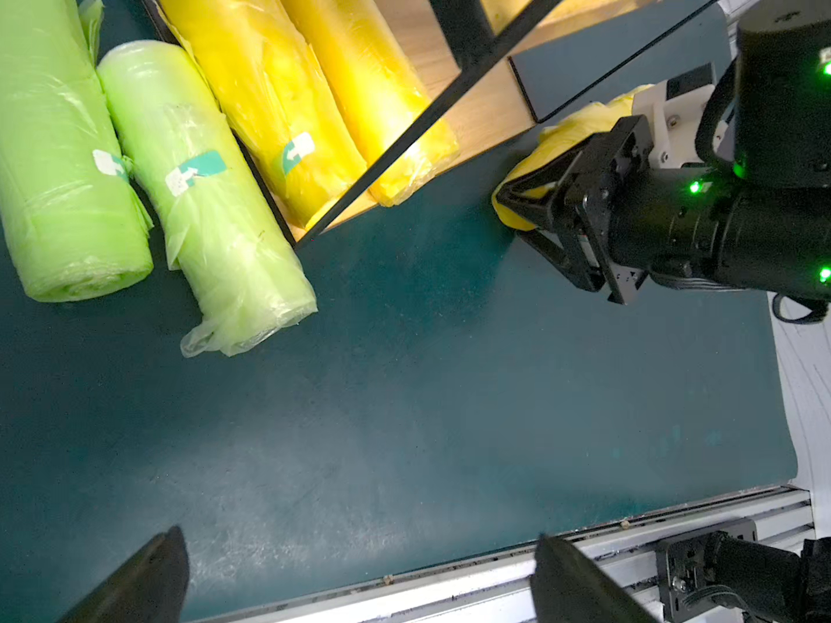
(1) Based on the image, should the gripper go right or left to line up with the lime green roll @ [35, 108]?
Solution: left
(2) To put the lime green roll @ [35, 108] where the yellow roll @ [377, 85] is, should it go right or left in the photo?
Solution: right
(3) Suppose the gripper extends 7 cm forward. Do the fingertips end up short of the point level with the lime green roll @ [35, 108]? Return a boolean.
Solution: true
